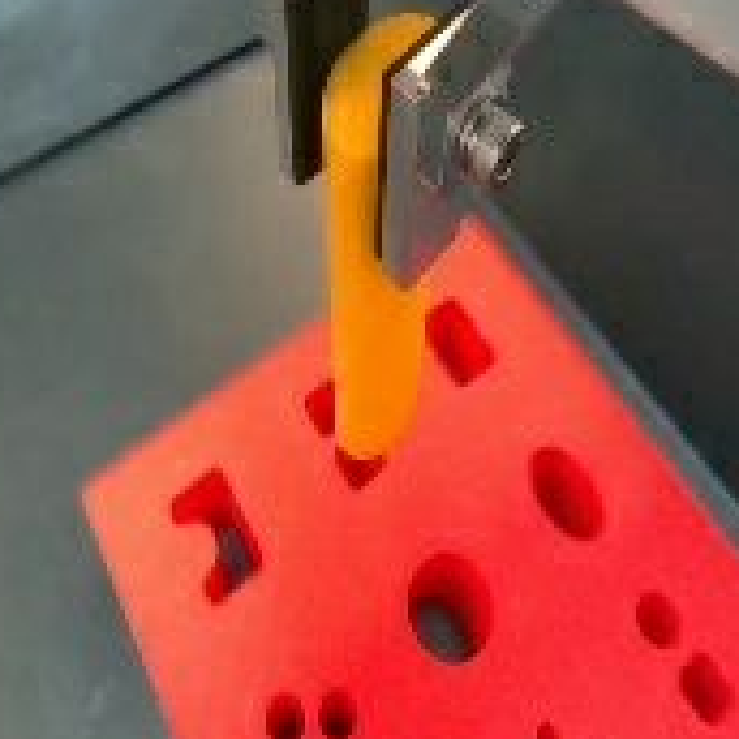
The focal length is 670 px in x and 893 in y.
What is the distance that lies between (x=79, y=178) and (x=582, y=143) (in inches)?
12.32

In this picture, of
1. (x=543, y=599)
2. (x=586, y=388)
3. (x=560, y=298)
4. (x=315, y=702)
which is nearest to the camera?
(x=315, y=702)

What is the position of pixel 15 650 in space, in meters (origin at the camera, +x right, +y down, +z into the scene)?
(-0.166, 0.099, 0.309)

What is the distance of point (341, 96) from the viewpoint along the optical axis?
14.0 centimetres

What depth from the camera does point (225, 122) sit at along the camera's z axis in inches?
17.98

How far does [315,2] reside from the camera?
5.23 inches

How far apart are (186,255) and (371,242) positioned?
27.7 centimetres

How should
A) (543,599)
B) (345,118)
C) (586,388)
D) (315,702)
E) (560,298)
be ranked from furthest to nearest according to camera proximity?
(560,298)
(586,388)
(543,599)
(315,702)
(345,118)

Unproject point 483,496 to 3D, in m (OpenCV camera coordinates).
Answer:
(0.051, 0.042, 0.306)

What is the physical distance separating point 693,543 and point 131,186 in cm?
35.5

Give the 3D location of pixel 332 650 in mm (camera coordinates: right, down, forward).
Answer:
(-15, 84, 273)

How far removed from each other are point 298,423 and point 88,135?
0.25 metres

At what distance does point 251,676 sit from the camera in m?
0.27

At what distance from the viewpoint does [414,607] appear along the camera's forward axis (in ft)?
1.05

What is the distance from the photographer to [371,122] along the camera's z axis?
0.456 ft

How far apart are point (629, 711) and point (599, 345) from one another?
0.572 ft

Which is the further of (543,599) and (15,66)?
(15,66)

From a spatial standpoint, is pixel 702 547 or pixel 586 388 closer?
pixel 702 547

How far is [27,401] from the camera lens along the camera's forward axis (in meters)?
0.36

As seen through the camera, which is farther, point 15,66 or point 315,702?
point 15,66

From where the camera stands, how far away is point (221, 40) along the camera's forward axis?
47.6 centimetres

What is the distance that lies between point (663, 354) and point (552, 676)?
6.48 inches

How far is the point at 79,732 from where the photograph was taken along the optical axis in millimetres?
299
